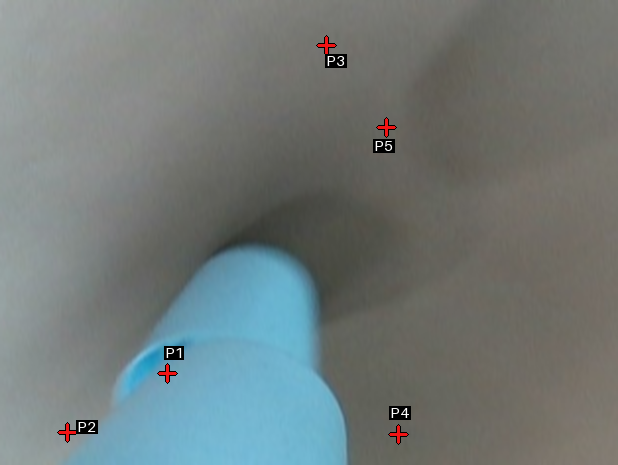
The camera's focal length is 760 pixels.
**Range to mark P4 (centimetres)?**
It's roughly 40.0 cm from the lens.

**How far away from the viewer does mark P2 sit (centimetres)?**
The depth is 42.6 cm.

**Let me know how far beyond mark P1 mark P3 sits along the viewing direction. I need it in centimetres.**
Around 12.4 cm deeper.

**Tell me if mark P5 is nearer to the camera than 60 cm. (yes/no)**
yes

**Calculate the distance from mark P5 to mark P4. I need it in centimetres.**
Looks like 17.2 cm.

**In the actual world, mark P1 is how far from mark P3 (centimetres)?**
I'd say 16.8 cm.

